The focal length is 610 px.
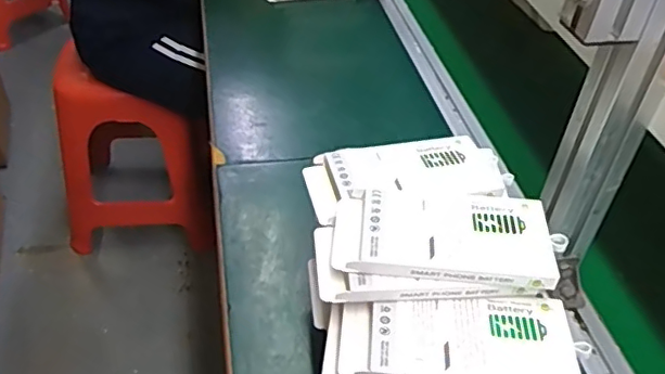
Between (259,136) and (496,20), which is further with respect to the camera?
(496,20)

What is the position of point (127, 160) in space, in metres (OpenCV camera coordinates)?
(-0.576, -0.073, 1.685)

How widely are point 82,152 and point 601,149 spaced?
116.5 centimetres

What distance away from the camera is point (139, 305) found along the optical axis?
1371 mm

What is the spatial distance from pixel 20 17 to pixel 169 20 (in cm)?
136.3

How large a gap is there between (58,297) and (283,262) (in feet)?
3.26

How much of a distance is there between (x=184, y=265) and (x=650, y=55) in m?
1.20

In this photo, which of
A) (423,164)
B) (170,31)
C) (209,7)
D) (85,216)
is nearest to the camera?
(423,164)

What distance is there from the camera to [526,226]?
450mm

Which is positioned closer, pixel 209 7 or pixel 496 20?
pixel 209 7

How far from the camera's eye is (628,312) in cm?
58.2

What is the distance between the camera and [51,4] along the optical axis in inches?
84.97

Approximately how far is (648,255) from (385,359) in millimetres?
376

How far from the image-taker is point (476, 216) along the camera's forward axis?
459mm

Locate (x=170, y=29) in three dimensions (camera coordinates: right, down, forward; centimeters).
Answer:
(-30.8, -29.8, 115.4)

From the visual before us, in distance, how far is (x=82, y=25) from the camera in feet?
3.76

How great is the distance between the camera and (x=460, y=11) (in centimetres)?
127.2

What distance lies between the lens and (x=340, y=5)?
1.03 m

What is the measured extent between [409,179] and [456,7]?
2.823ft

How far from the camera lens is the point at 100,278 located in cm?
141.8

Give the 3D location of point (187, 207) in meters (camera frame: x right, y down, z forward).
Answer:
(-0.348, 0.049, 1.441)

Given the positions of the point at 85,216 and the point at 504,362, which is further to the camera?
the point at 85,216

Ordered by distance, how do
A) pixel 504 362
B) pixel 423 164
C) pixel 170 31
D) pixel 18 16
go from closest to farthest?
pixel 504 362 < pixel 423 164 < pixel 170 31 < pixel 18 16
